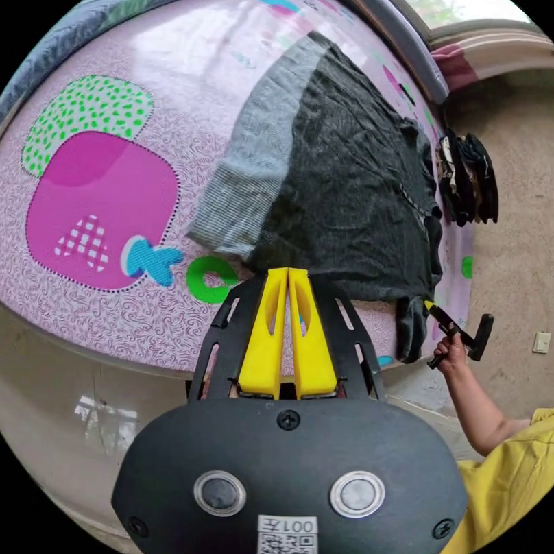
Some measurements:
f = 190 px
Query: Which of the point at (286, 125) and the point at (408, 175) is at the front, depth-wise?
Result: point at (286, 125)
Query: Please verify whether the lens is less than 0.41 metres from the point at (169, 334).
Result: yes
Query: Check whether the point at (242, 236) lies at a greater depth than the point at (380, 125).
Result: no
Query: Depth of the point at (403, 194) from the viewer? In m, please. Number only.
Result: 0.354
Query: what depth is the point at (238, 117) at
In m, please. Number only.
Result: 0.178
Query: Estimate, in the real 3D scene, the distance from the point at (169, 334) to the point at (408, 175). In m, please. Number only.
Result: 0.577
